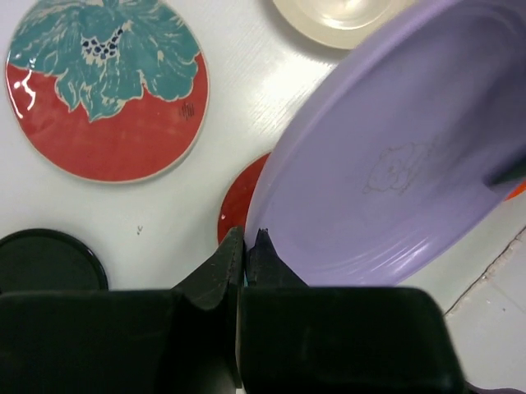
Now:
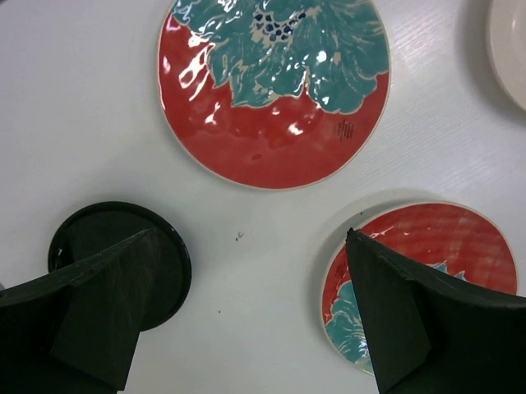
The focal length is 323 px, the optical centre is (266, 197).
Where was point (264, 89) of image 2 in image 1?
[111, 99]
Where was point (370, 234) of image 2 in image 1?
[242, 189]
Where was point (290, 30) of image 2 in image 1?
[115, 46]
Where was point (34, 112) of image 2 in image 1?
out of view
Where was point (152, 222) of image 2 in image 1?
[56, 239]
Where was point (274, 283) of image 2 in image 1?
[185, 262]
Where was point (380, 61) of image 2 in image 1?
[192, 45]
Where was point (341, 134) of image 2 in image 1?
[186, 114]
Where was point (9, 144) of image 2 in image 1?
out of view
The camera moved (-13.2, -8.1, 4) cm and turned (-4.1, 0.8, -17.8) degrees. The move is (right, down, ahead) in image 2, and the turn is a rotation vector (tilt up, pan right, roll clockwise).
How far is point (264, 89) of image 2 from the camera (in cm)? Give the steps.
Same point in image 1: (111, 99)
Lens distortion: small
Without the rotation = (111, 99) rotated by (4.1, -0.8, 17.8) degrees = (143, 27)
Parallax in x = 143 - 264 = -121 px
Pixels from centre = 143 - 266 = -123 px
Depth = (focal length · move right - pixels from centre · move ahead) / parallax = (323 · (-13.2) - (-123) · 4) / (-121) = (-4263.6 - (-492)) / (-121) = -3771.6 / (-121) = 31.2 cm
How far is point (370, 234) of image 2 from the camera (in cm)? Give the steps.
Same point in image 1: (242, 189)
Lens distortion: small
Without the rotation = (242, 189) rotated by (4.1, -0.8, 17.8) degrees = (245, 158)
Parallax in x = 245 - 370 = -125 px
Pixels from centre = 245 - 266 = -21 px
Depth = (focal length · move right - pixels from centre · move ahead) / parallax = (323 · (-13.2) - (-21) · 4) / (-125) = (-4263.6 - (-84)) / (-125) = -4179.6 / (-125) = 33.4 cm
